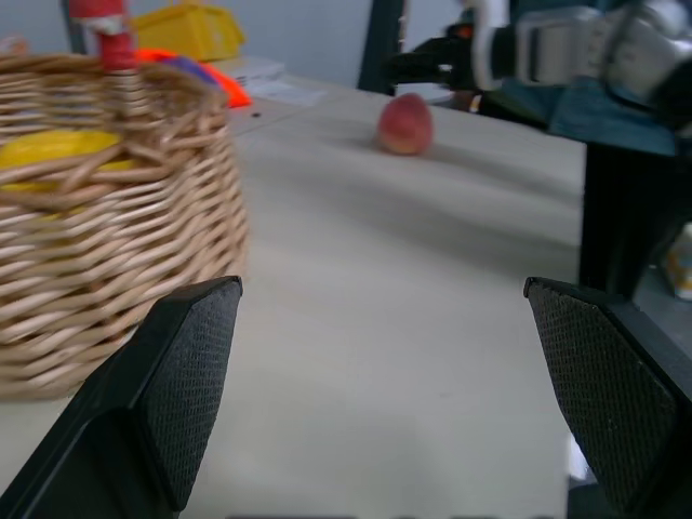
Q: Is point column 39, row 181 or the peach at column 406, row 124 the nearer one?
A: Point column 39, row 181.
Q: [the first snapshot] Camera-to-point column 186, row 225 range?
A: 19 centimeters.
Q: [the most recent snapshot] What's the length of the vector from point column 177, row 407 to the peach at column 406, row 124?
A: 47 centimeters.
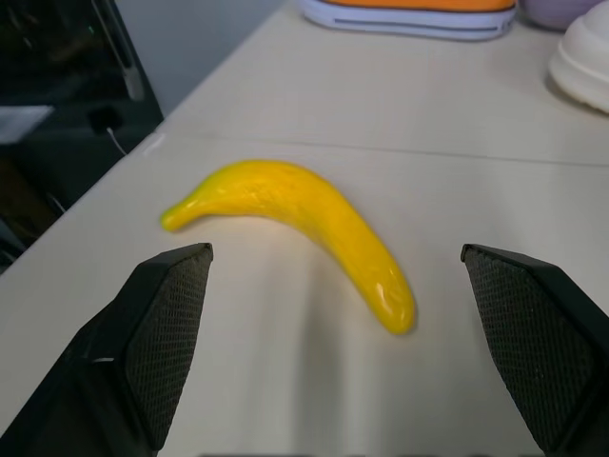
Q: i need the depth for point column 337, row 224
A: 18 centimeters.
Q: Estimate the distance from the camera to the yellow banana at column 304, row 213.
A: 20 centimeters.
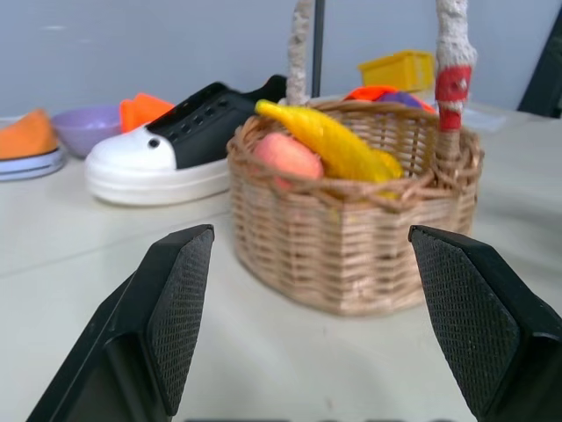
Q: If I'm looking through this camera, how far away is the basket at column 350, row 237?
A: 21 centimeters.
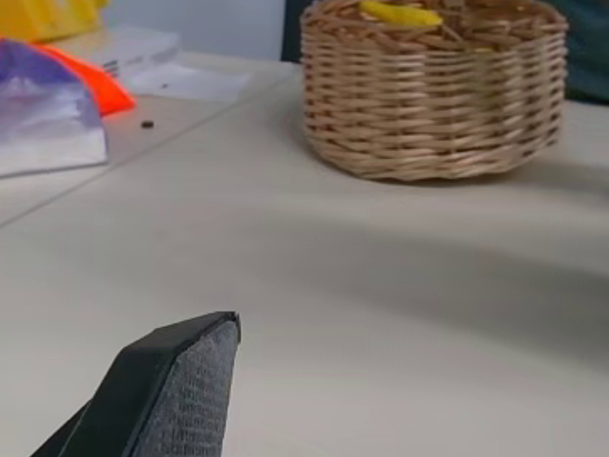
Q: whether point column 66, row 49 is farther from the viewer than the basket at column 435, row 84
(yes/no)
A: Yes.
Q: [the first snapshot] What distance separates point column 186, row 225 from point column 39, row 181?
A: 6 centimeters.
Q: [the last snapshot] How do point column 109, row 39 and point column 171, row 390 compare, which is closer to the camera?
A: Point column 171, row 390.
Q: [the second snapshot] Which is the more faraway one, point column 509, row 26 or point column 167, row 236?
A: Point column 509, row 26.
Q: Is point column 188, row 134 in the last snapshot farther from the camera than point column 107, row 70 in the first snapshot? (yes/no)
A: Yes.
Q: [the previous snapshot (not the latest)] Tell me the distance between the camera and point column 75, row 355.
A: 6 centimeters.
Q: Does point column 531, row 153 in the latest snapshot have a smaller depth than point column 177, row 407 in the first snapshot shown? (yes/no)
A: No.
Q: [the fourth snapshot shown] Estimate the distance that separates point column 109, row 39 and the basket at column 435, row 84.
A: 44 centimeters.
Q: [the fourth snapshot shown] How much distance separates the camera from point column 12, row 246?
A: 36 centimeters.
